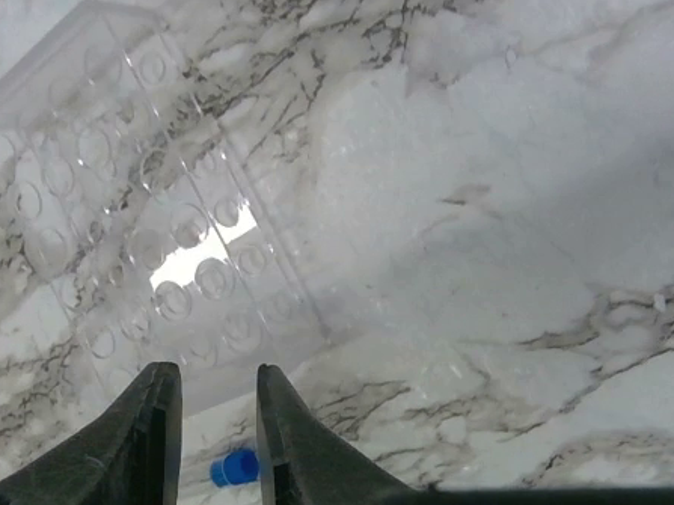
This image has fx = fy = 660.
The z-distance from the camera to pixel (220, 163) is 231 mm.
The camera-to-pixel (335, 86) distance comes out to 213 mm.
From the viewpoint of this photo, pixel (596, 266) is 199 mm away.
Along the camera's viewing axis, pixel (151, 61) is 231 mm out.
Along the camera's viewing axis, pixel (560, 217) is 199 mm out.
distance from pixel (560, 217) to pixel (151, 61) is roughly 146 mm
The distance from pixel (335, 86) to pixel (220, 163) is 49 mm.
